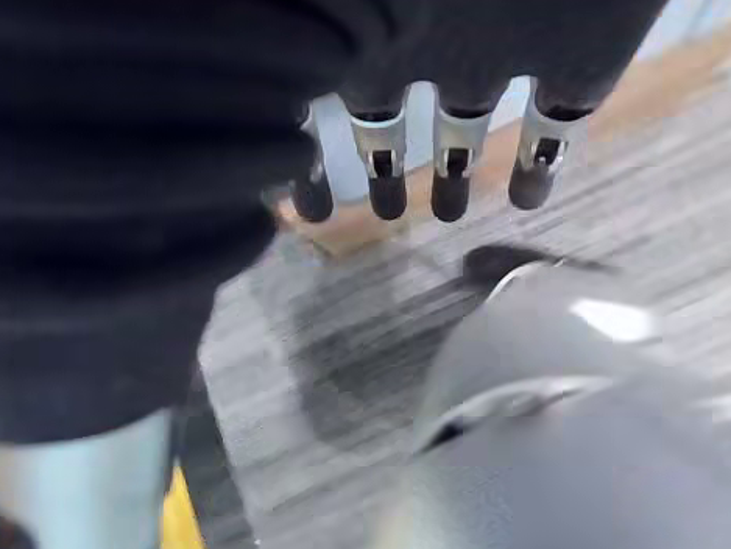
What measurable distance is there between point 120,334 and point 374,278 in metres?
0.500

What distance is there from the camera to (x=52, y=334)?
0.096m

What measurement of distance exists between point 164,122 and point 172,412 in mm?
97

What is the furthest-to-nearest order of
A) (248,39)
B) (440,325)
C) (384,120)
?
1. (440,325)
2. (384,120)
3. (248,39)

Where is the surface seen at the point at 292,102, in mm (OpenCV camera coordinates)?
(-11, -25, 72)

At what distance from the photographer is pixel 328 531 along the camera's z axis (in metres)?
0.613

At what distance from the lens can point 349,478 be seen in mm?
607

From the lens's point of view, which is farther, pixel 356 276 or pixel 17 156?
pixel 356 276

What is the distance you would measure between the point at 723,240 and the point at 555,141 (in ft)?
1.613

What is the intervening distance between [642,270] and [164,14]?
1.924 feet

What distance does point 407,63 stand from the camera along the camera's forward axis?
0.105 m

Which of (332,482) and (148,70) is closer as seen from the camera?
(148,70)

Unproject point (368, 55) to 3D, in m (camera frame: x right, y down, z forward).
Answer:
(0.001, -0.038, 0.084)

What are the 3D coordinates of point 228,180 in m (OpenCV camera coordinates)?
(-0.020, -0.014, 0.072)

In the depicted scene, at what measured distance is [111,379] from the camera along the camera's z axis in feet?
0.384

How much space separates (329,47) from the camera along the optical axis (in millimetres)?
68

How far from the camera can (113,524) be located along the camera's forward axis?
0.494ft

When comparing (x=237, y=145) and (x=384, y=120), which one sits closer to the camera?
(x=237, y=145)

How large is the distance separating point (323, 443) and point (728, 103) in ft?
1.995

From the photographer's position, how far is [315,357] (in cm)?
61.7

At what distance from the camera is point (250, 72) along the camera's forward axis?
0.218 ft

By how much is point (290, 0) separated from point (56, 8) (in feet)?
0.085

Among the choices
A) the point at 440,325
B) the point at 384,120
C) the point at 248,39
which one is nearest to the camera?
the point at 248,39
